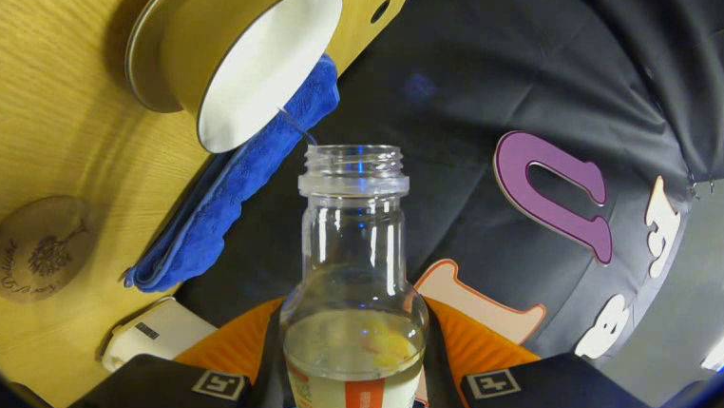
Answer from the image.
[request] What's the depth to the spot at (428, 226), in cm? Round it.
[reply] 54 cm
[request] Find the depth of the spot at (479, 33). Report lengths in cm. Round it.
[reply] 52 cm
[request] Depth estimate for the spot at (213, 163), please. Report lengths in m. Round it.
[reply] 0.29 m
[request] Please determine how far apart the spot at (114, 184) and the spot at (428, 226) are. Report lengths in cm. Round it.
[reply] 48 cm
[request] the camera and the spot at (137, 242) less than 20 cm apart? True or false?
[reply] false
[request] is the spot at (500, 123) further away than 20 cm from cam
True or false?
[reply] true
